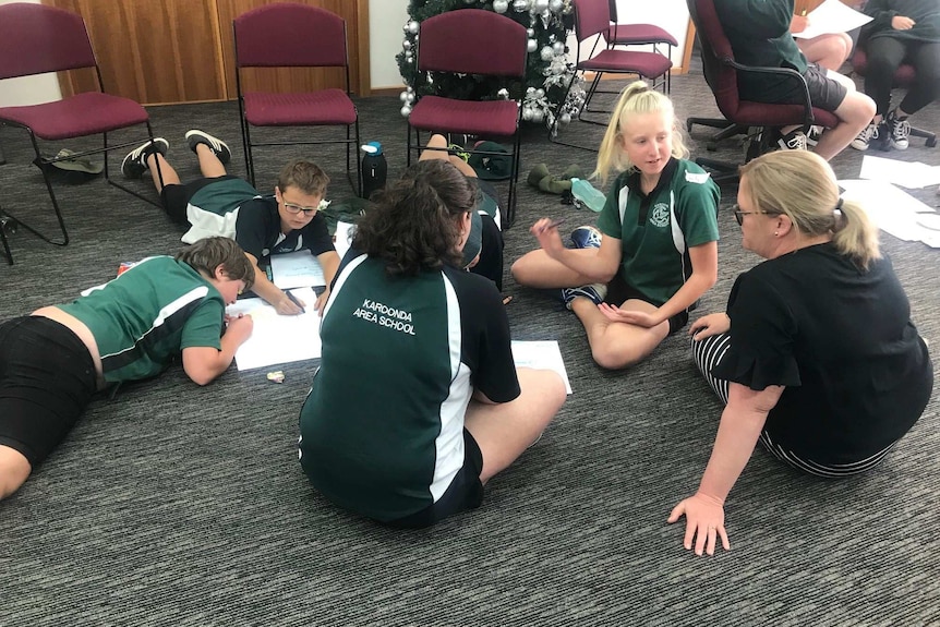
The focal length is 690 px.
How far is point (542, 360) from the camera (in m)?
2.174
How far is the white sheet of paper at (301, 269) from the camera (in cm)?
257.4
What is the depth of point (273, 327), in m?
2.223
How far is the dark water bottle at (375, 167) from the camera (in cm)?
318.2
